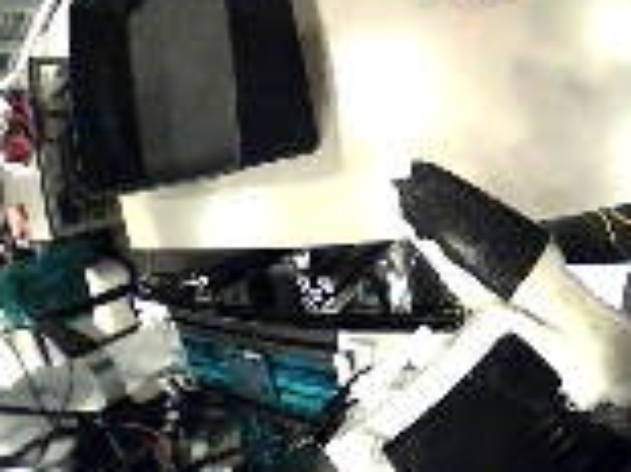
How far off is the black box-shaped container seen at (189, 42) from whoever took this picture? Answer can't see it if you can't see it.
Approximately 15.7 in
